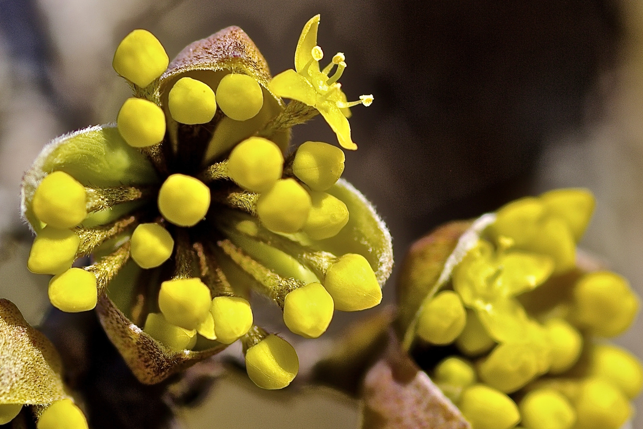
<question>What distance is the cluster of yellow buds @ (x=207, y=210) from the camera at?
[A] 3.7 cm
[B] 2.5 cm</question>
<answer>A</answer>
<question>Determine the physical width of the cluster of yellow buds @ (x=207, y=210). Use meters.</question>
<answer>0.011 m</answer>
